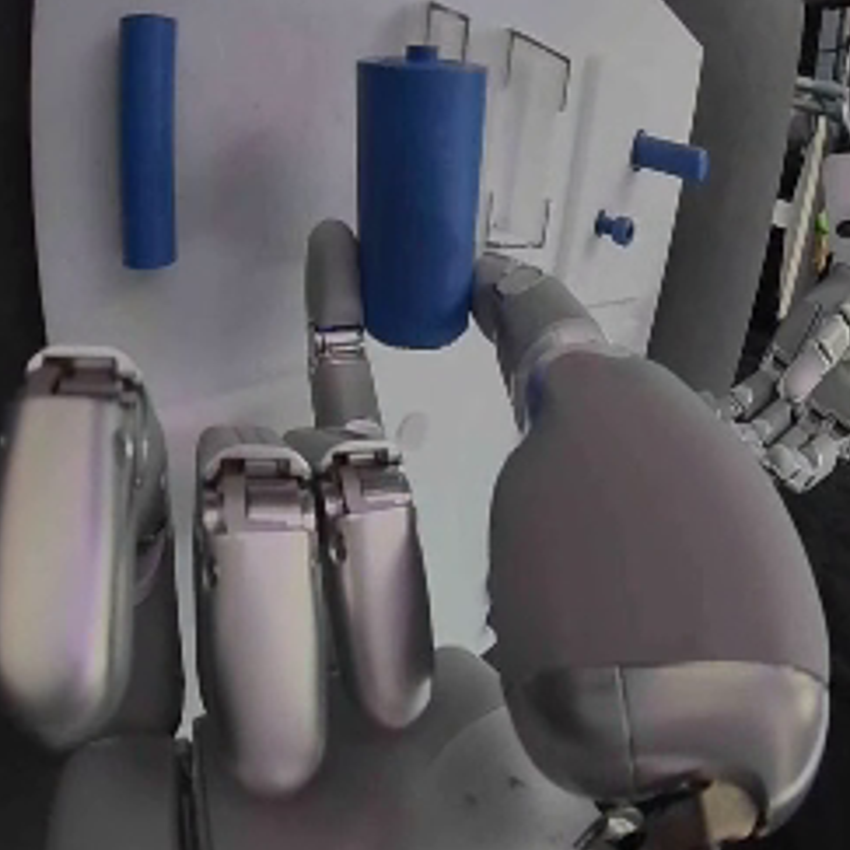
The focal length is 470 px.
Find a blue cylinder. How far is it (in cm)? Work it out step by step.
Location: (145, 40)
Edge pixels: (148, 15), (148, 267)
Size in pixels = 267 − 15 = 252 px
True size ≈ 4.9 cm
Depth = focal length × true size ÷ size in pixels = 470 × 4.9 ÷ 252 = 9.1 cm
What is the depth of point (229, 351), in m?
0.139
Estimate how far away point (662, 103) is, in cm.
26.1
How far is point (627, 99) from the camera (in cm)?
23.1
